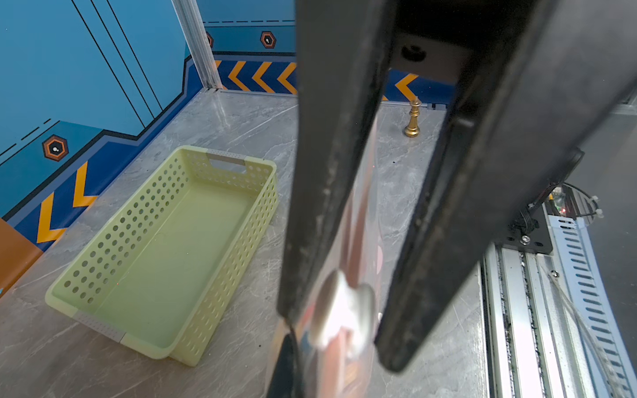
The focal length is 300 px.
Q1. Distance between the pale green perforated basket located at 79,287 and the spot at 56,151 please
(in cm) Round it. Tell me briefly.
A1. Close to 28 cm.

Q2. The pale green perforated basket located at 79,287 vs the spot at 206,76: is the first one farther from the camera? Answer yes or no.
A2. No.

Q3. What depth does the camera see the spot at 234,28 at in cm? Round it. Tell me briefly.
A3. 77 cm, roughly.

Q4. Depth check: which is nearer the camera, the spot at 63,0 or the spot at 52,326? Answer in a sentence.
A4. The nearer one is the spot at 52,326.

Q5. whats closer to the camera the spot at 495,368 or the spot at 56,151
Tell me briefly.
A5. The spot at 495,368, by the look of it.

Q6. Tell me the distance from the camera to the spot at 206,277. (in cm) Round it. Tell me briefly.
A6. About 46 cm.

